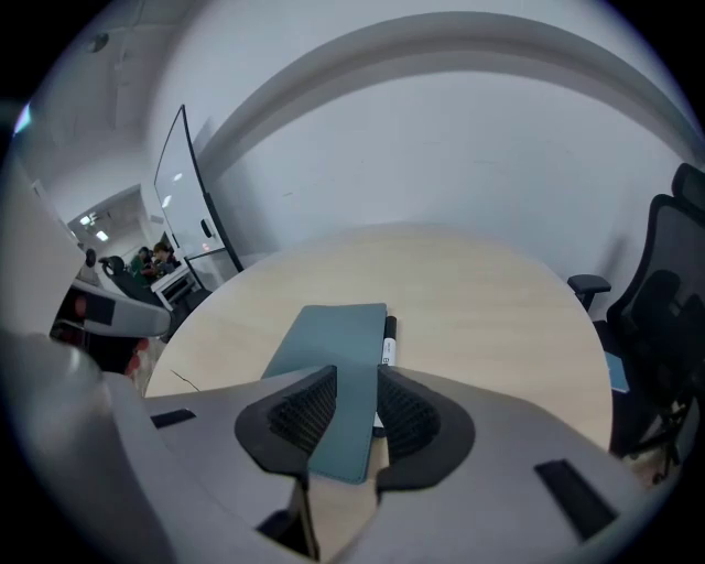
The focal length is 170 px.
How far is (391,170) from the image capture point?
1.989ft

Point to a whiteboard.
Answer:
[193, 199]

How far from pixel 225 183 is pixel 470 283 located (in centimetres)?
157.4

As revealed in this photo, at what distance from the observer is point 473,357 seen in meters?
0.17

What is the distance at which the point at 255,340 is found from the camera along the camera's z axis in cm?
27.6

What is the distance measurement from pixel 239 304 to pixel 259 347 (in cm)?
22.3

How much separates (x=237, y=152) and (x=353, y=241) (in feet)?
3.42

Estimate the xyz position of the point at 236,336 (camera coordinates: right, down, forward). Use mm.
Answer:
(-250, 108, 297)

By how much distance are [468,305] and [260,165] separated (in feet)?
3.90

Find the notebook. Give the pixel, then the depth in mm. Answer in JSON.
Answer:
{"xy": [332, 343], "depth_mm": 228}

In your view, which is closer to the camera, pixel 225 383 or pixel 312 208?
pixel 225 383

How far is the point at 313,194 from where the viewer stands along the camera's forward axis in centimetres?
79.5

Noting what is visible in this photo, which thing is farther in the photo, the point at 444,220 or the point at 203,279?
the point at 203,279

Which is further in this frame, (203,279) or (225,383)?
(203,279)

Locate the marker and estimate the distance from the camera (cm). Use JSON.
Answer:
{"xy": [388, 340], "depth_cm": 21.0}

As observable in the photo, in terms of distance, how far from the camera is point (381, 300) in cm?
29.6

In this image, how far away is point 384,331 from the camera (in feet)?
0.74

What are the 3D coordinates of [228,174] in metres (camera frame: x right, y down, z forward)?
(-0.916, -0.794, 0.895)

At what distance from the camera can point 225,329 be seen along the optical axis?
324 mm

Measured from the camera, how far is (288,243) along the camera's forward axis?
3.466 feet
